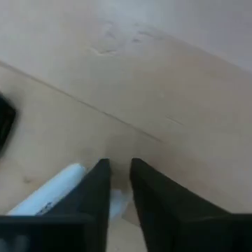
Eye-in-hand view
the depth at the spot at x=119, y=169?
10.5 centimeters.
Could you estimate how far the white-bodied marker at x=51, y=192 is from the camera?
10.1 centimeters.
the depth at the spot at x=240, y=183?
10.6 centimeters.
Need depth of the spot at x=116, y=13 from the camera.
9.6 centimeters.
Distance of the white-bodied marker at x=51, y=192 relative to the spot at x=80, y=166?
1.8 centimeters.
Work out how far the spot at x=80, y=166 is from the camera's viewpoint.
10.4 centimeters.
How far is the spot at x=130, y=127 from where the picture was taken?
10.3 centimeters.
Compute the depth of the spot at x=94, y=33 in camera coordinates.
9.7 centimeters.
